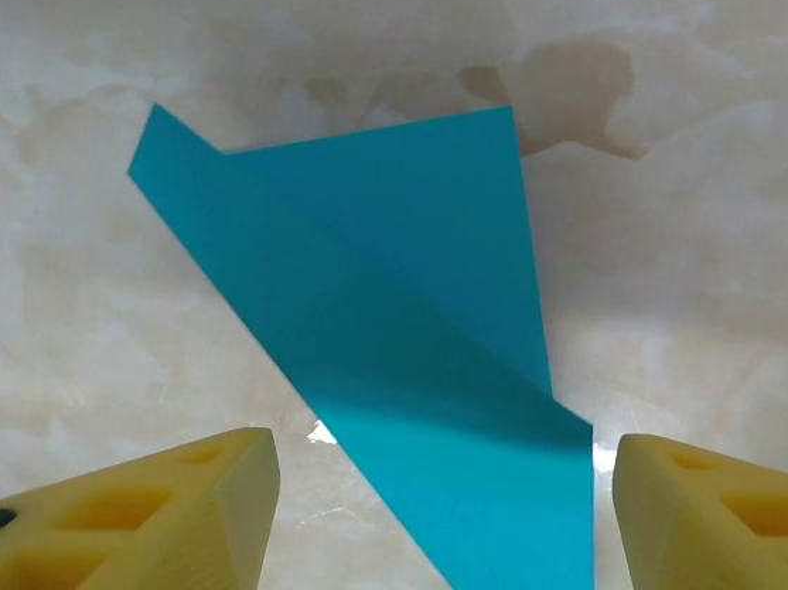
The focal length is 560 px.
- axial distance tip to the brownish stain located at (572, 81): 6 cm
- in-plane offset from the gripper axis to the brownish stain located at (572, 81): right: 3 cm, up: 5 cm
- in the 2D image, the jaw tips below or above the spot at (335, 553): above
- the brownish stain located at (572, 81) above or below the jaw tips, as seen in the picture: above
